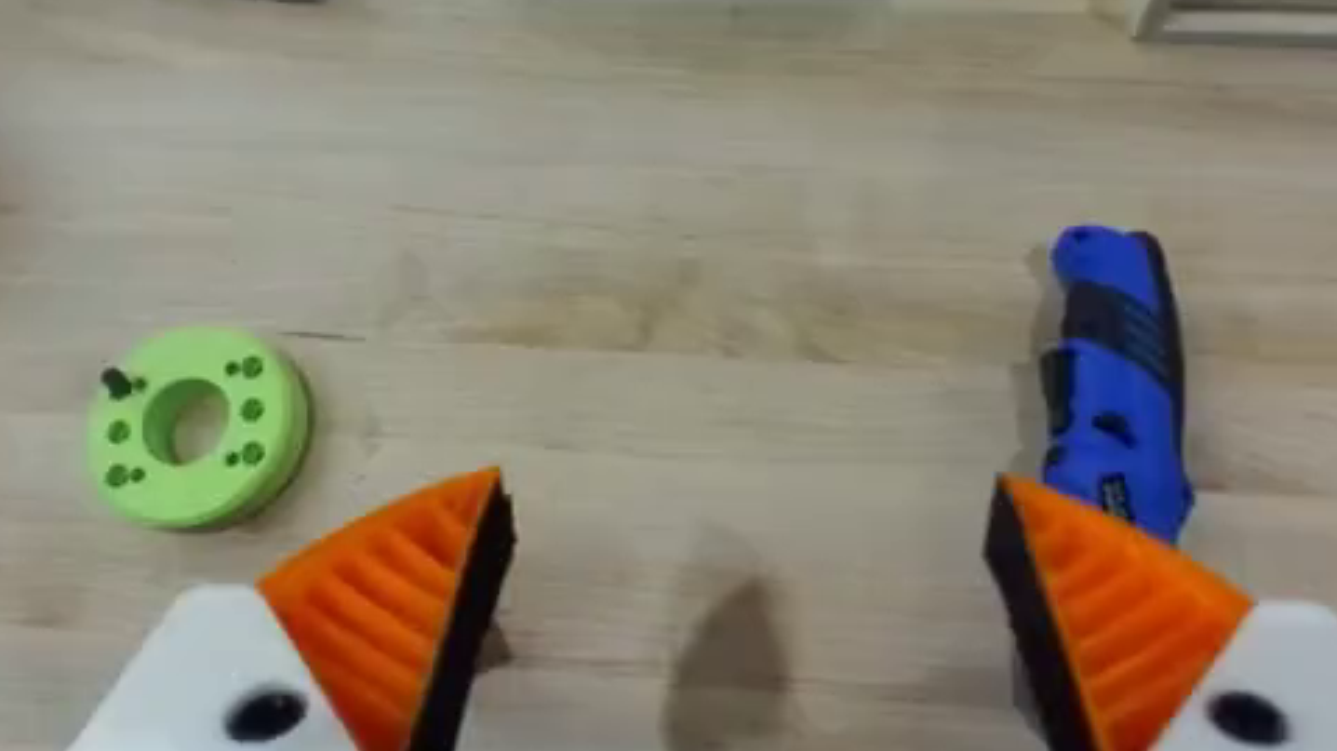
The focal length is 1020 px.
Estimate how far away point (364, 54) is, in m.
0.507
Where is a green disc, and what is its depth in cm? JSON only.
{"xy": [196, 425], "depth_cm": 44.7}
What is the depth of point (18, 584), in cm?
43.5
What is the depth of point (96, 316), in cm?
47.2
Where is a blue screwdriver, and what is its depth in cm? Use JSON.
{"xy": [1115, 381], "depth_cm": 39.3}
